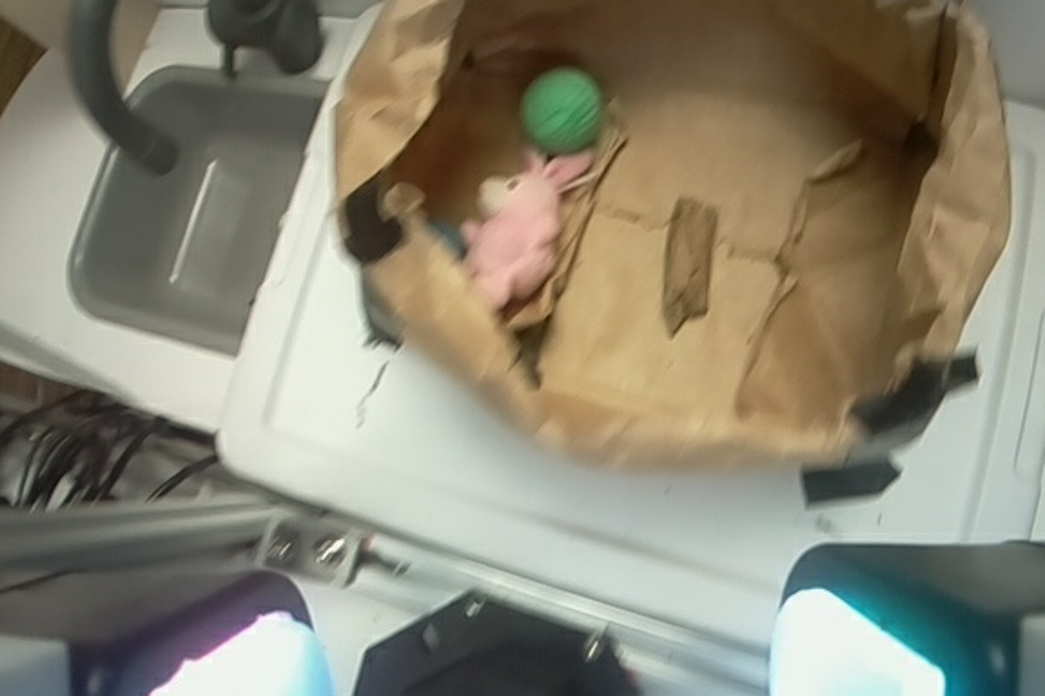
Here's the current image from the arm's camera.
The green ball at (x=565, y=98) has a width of 40 millimetres.
